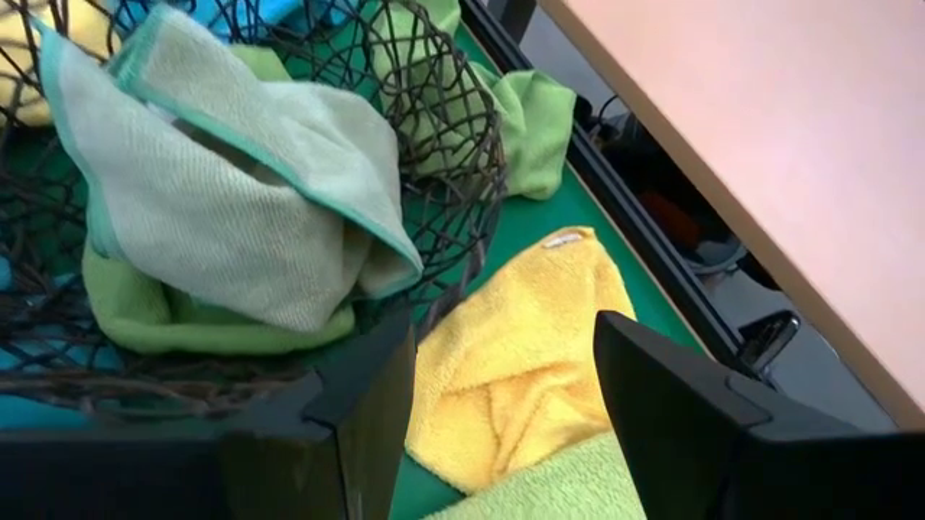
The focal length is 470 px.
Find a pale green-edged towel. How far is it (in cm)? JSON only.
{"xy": [246, 210], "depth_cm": 19.5}
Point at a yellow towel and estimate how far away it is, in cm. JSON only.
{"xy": [509, 402], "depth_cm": 30.8}
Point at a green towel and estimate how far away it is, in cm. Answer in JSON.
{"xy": [575, 486], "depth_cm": 27.4}
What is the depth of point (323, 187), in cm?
22.0
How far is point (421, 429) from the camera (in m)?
0.29
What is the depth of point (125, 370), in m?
0.24
